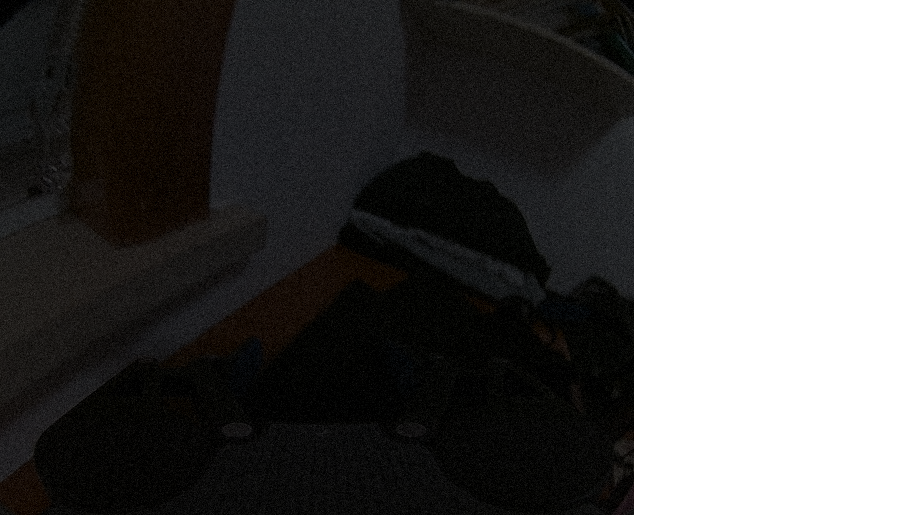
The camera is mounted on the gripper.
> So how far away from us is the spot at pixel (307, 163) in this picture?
0.319 m
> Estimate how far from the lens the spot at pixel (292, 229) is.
0.344 m
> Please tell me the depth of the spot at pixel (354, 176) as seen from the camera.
0.459 m
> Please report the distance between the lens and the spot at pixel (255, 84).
0.196 m
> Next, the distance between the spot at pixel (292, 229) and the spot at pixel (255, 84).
0.178 m
